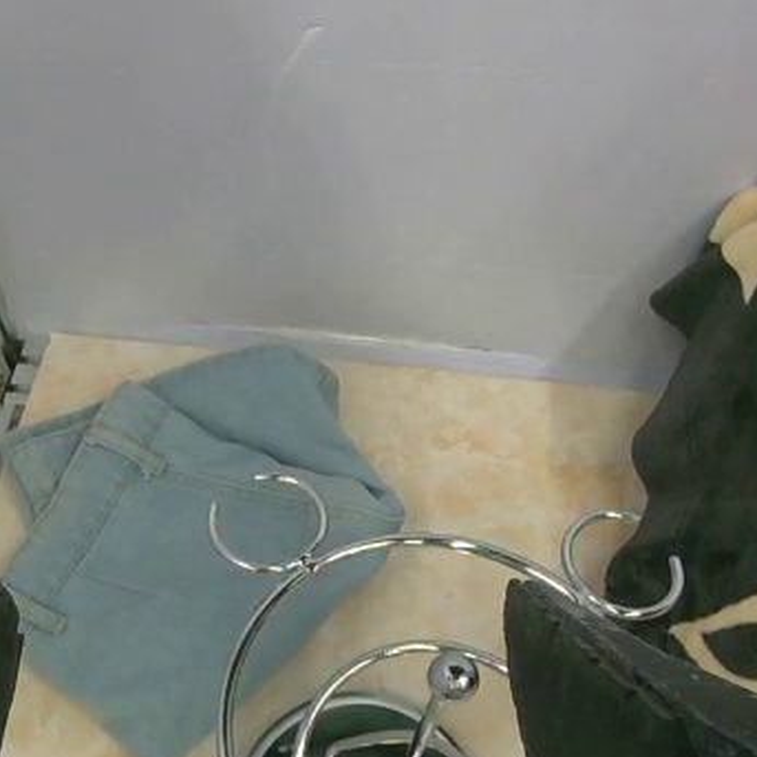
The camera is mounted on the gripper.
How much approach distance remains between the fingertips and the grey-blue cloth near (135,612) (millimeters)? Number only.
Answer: 206
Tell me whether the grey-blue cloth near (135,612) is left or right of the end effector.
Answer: left
